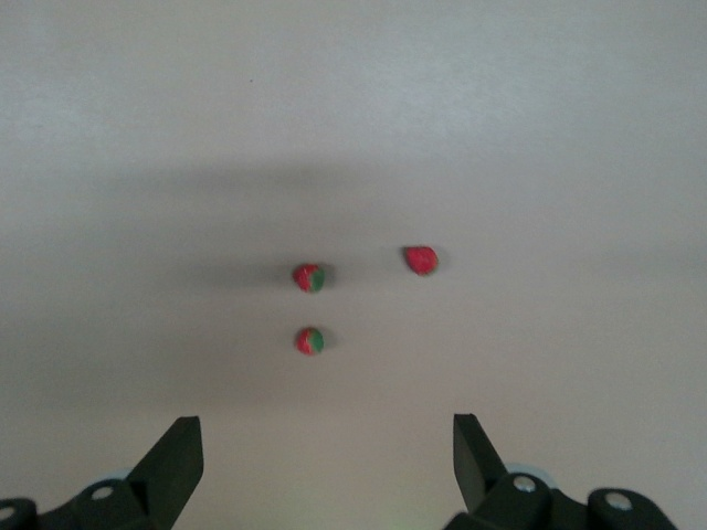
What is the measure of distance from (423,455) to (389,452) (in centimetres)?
4.6

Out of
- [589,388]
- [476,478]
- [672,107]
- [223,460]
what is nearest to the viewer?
[476,478]

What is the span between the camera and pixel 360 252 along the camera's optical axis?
0.487m

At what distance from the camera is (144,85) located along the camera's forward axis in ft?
1.437

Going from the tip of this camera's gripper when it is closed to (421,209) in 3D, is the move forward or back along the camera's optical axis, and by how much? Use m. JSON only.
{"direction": "forward", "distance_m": 0.307}

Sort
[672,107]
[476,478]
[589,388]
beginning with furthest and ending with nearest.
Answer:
1. [589,388]
2. [672,107]
3. [476,478]

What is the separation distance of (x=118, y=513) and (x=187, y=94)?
43.3 cm

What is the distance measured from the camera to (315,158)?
0.456m

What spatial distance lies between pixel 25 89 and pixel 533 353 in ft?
2.092

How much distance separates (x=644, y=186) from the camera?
0.456 metres

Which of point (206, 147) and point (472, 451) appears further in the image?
point (206, 147)

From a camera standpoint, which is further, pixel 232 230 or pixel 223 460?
pixel 223 460

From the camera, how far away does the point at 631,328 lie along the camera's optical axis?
50.8 cm

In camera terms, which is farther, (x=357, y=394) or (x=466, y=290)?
(x=357, y=394)

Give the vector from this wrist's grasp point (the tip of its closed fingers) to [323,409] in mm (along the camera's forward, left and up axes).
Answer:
(391, 32, -125)

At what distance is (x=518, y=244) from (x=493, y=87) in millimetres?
170

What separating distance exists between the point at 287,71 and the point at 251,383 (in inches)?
14.62

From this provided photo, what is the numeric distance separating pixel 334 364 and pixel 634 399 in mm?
384

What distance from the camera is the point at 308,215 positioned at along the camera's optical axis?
0.476 meters

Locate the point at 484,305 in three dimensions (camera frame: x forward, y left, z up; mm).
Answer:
(504, -151, -46)

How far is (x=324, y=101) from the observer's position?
17.26 inches

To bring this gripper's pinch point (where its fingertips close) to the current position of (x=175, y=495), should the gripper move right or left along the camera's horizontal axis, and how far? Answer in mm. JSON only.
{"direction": "left", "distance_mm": 43}

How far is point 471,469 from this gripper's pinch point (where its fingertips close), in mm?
60

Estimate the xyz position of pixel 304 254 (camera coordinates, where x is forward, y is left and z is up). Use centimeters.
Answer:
(49.0, 5.9, 1.4)

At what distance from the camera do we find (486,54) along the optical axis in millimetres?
422

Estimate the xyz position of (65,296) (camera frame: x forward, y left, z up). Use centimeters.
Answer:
(51.5, 35.3, -3.6)

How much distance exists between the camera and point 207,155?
45.8cm
